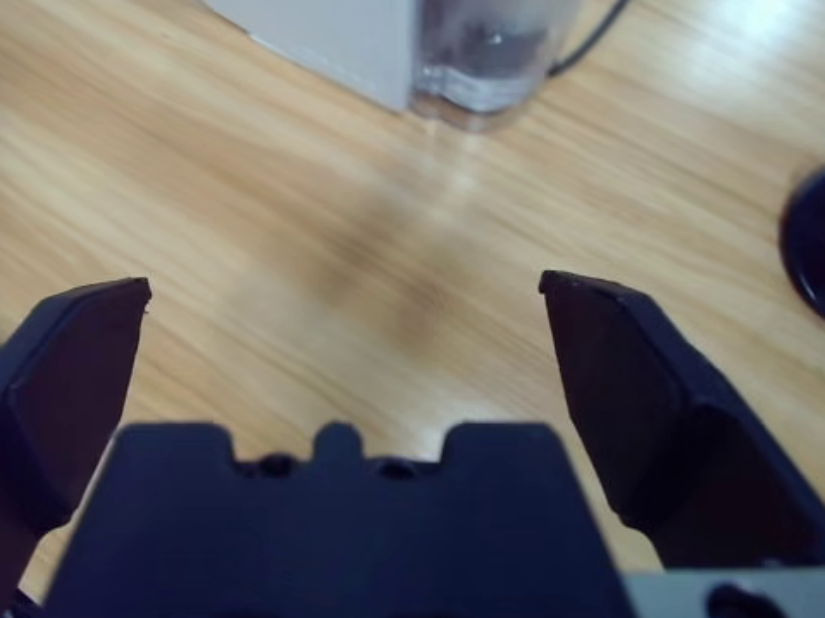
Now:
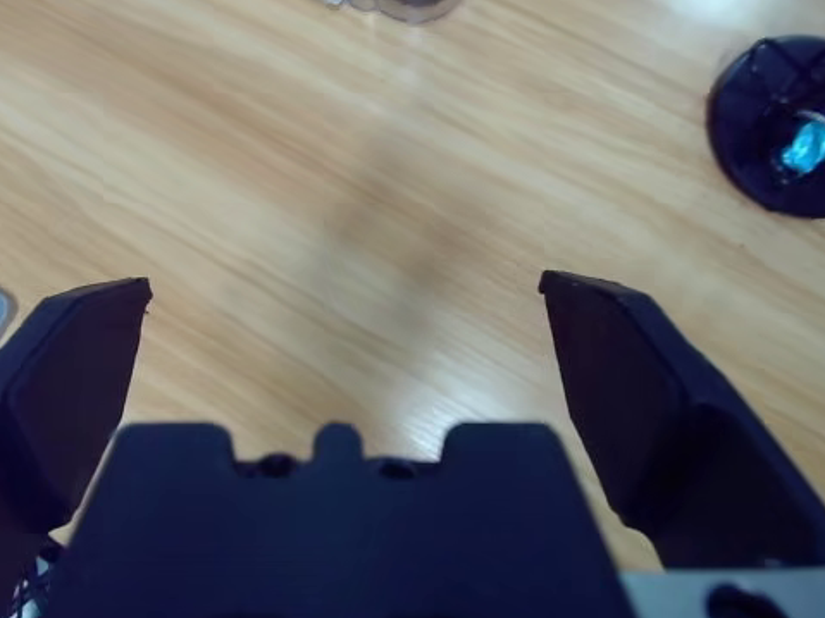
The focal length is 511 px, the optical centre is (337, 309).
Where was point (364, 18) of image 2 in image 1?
[425, 124]
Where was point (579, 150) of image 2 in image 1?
[648, 265]
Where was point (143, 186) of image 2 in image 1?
[200, 283]
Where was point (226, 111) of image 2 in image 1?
[286, 211]
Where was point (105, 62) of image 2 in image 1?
[168, 158]
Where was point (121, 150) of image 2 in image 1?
[179, 246]
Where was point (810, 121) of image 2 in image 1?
out of view
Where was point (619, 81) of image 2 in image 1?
[687, 196]
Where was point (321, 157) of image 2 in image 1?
[381, 261]
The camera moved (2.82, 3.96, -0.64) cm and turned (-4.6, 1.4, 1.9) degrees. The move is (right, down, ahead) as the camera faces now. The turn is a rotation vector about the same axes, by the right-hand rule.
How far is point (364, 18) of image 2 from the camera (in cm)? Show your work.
In image 1: (425, 124)
Lens distortion: small
Without the rotation = (425, 124) rotated by (4.6, -1.4, -1.9) degrees = (408, 74)
Shift in y = 74 - 18 = 56 px
Pixels from centre = 74 - 309 = -235 px
Depth = (focal length * move down - pixels from centre * move ahead) / shift = (511 * 3.96 - (-235) * (-0.64)) / 56 = (2023.56 - 150.4) / 56 = 1873.16 / 56 = 33.4 cm
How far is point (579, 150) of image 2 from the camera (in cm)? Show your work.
In image 1: (648, 265)
Lens distortion: small
Without the rotation = (648, 265) rotated by (4.6, -1.4, -1.9) degrees = (632, 214)
Shift in y = 214 - 150 = 64 px
Pixels from centre = 214 - 309 = -95 px
Depth = (focal length * move down - pixels from centre * move ahead) / shift = (511 * 3.96 - (-95) * (-0.64)) / 64 = (2023.56 - 60.8) / 64 = 1962.76 / 64 = 30.7 cm
